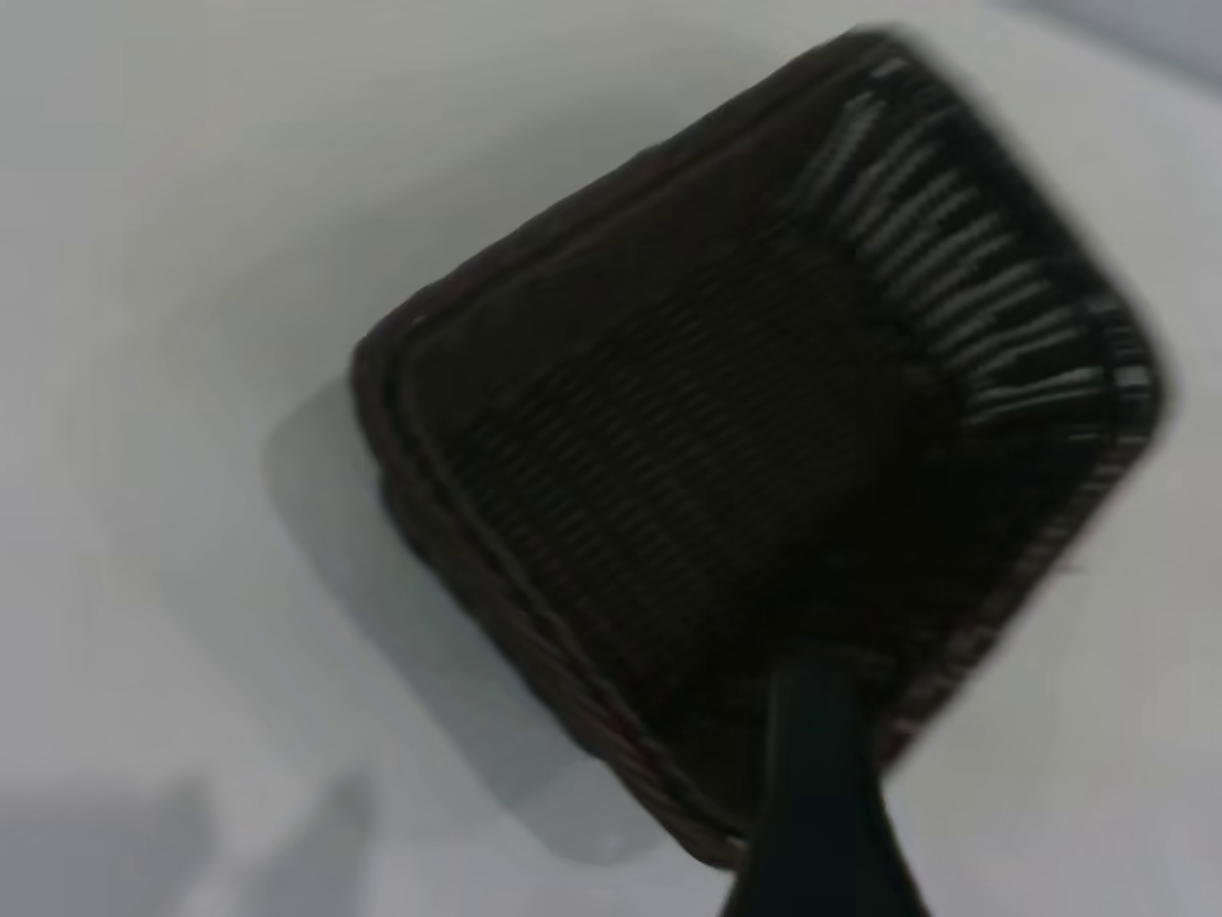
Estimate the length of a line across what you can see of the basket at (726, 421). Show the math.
Actual span ≈ 20.2 cm
Opposite edges: (586, 185), (963, 680)
Span in pixels = √((963 - 586)² + (680 - 185)²) = 622 px
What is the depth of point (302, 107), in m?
0.492
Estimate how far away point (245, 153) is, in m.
0.476
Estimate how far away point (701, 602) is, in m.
0.464
